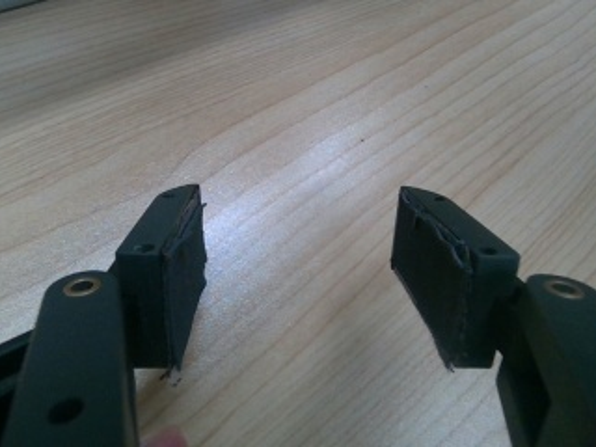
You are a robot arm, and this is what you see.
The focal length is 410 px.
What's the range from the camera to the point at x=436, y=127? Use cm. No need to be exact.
About 17cm
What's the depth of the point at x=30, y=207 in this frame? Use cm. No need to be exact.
About 11cm
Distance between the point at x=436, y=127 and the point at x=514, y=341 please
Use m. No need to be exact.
About 0.12m
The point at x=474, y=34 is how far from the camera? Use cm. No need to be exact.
About 20cm
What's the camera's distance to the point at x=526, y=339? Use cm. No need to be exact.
About 7cm
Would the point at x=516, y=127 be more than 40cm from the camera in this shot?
No
